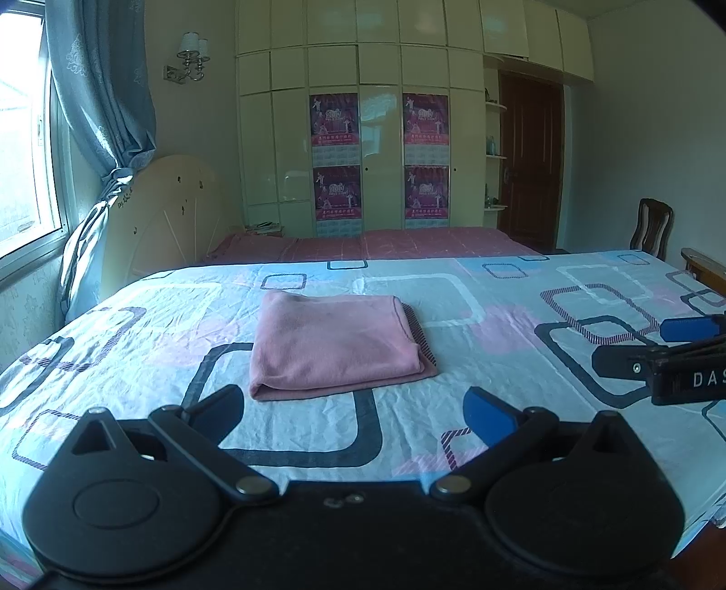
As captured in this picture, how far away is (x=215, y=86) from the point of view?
1785mm

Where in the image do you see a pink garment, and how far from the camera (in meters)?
(336, 344), 0.460 meters

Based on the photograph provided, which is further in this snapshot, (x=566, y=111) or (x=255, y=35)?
(x=566, y=111)

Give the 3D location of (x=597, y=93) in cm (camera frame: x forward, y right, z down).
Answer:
(216.0, 237.0, -210.8)

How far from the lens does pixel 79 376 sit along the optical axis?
0.400 m

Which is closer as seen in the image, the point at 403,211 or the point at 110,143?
the point at 110,143

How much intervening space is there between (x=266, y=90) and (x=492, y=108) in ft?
6.624

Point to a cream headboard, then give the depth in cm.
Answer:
(167, 213), 132.0 cm

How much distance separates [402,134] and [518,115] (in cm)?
143.1

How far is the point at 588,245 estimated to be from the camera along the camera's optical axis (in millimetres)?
2862

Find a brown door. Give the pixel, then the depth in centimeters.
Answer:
[528,159], 295.3 centimeters

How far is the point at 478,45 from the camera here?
206.9cm

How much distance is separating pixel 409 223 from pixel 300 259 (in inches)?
49.33

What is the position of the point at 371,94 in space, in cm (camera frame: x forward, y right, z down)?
(228.3, 12.3, -168.1)

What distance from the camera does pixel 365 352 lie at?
1.493ft

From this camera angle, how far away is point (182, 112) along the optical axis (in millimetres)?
1426

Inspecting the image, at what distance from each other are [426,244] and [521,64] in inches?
88.19

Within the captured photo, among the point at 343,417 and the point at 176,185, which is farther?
the point at 176,185

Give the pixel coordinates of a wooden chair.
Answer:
(651, 226)

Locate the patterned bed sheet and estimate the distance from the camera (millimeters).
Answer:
(499, 309), 622 millimeters

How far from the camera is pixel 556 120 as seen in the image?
2.749 m

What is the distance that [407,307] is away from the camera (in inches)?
25.04
